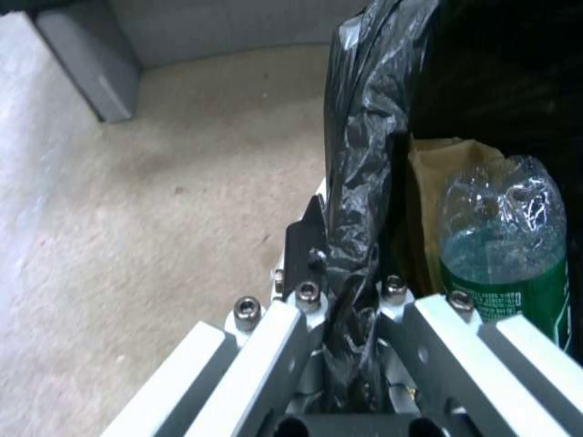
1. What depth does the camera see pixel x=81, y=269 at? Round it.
About 0.48 m.
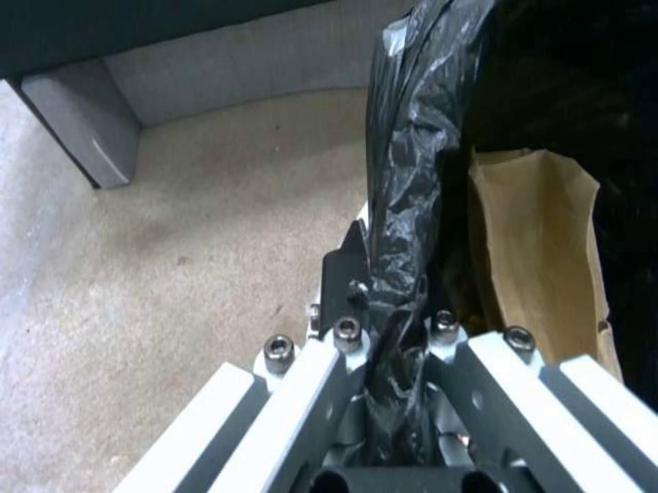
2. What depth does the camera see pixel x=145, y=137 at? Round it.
About 0.65 m.
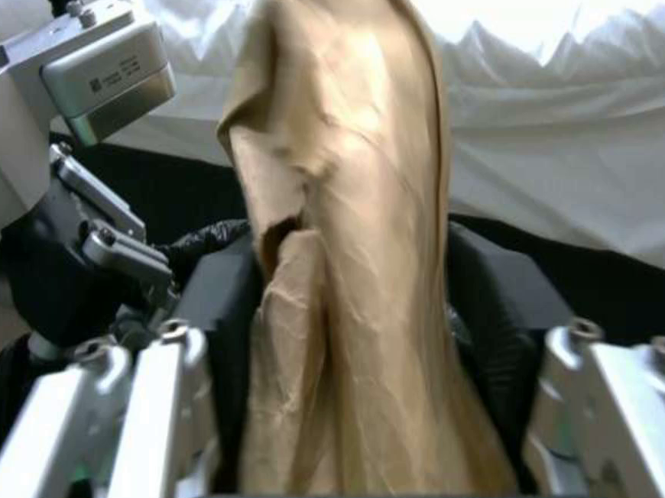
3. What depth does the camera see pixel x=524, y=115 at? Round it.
About 0.44 m.
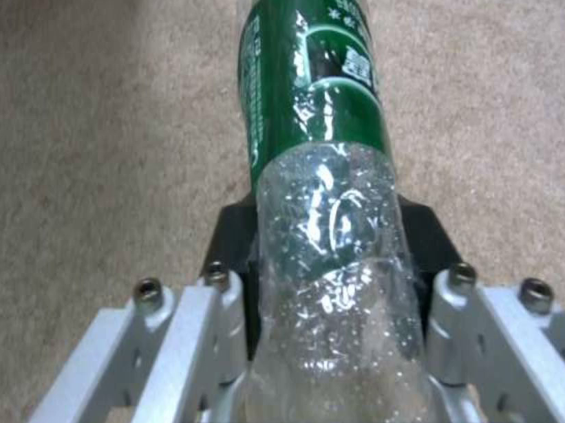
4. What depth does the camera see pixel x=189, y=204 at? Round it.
About 0.18 m.
